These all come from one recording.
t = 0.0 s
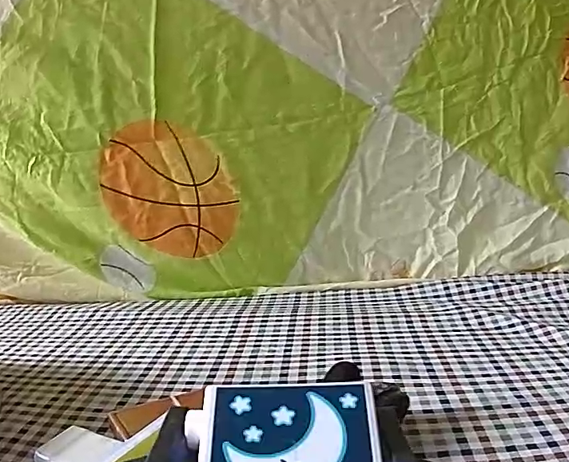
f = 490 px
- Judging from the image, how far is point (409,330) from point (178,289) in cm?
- 27.7 cm
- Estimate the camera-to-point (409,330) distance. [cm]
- 43.1 cm
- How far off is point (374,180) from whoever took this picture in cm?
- 54.1 cm
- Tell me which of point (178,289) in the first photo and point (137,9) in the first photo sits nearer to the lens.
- Point (137,9) in the first photo
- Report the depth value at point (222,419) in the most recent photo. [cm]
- 9.8 cm
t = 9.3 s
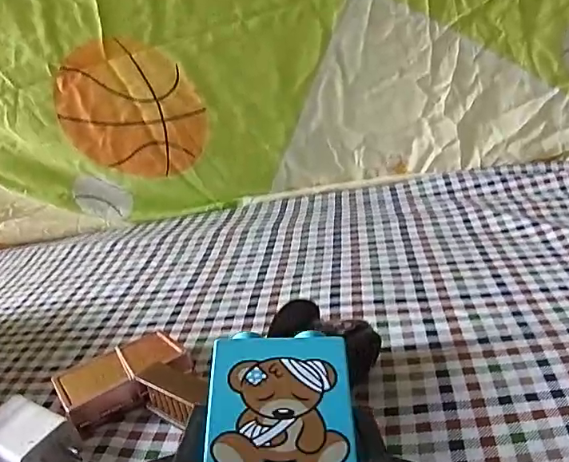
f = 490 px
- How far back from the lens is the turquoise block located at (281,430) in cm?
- 9.6 cm
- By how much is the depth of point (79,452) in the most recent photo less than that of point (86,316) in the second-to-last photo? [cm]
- 30.8 cm
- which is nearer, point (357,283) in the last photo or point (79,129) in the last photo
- Point (357,283) in the last photo
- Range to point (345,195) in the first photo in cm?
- 54.4 cm
